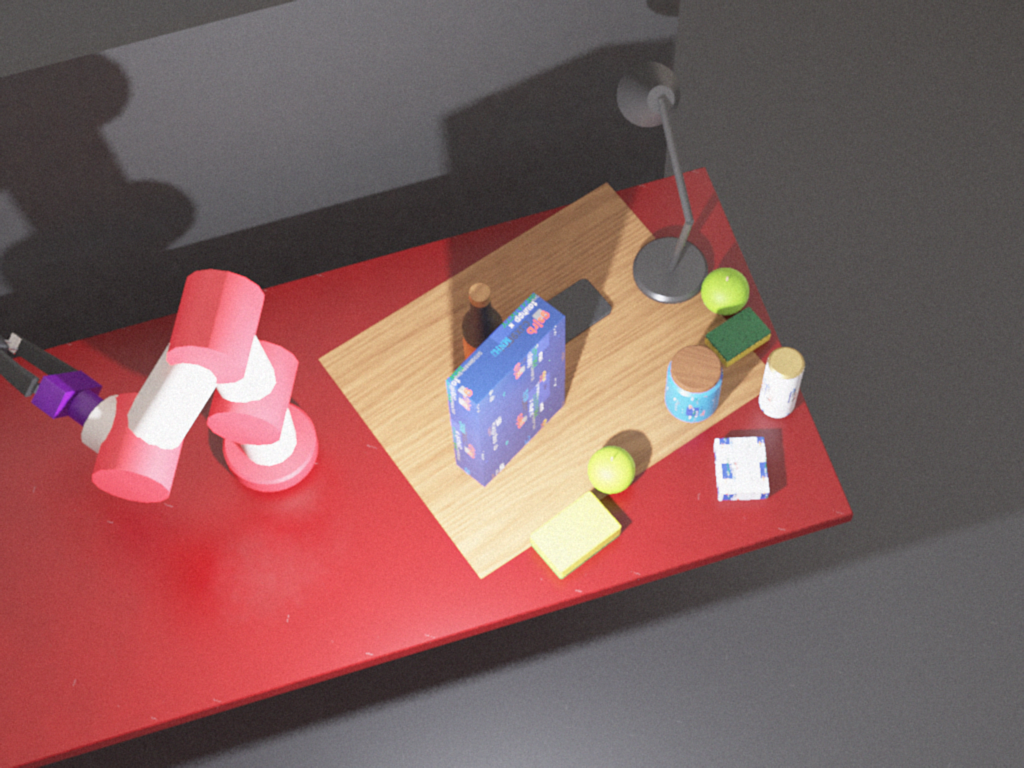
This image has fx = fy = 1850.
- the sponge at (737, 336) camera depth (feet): 9.2
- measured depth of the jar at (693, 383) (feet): 8.8
